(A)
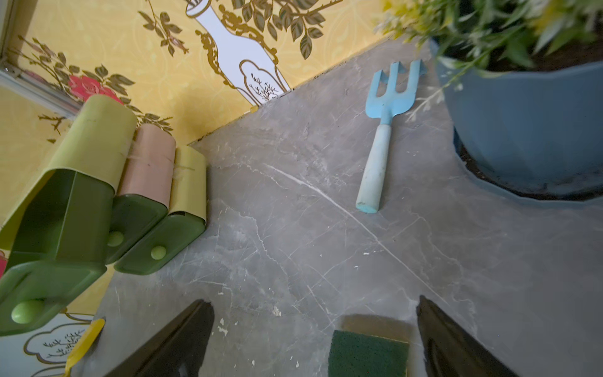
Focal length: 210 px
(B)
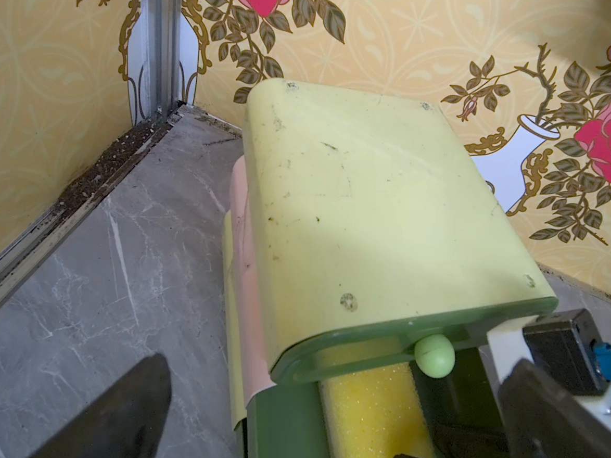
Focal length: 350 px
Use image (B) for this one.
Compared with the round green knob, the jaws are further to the left in the image.
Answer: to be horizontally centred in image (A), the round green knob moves right.
